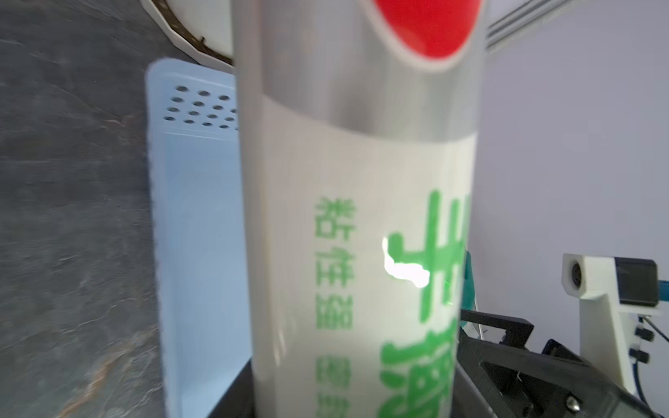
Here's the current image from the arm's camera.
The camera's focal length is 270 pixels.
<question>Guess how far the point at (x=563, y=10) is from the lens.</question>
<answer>52.5 cm</answer>
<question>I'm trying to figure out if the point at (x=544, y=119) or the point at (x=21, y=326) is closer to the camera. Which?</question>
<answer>The point at (x=21, y=326)</answer>
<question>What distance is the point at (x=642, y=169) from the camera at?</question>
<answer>45.9 cm</answer>
